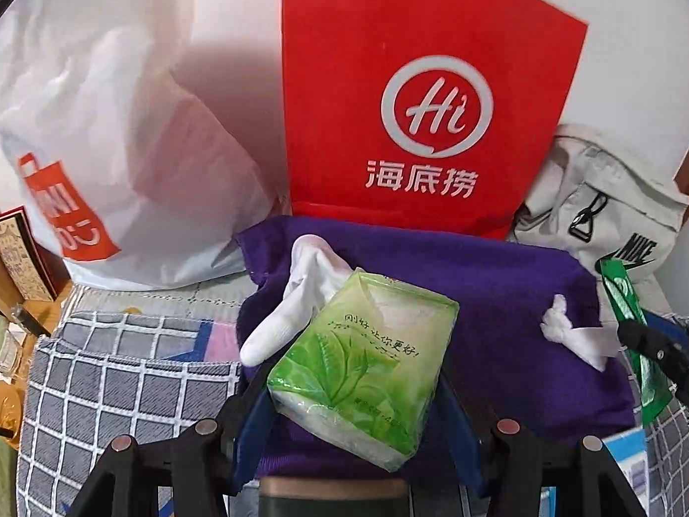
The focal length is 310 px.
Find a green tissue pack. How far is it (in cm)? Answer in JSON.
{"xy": [361, 371], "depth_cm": 9.8}
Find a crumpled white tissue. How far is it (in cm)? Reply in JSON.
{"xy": [575, 337], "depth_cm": 24.1}
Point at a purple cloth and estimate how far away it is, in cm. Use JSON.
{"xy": [501, 342], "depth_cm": 25.6}
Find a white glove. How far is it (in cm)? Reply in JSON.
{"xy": [302, 292], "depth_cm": 20.7}
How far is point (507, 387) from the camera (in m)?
0.229
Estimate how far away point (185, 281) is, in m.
0.238
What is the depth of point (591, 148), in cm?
22.1
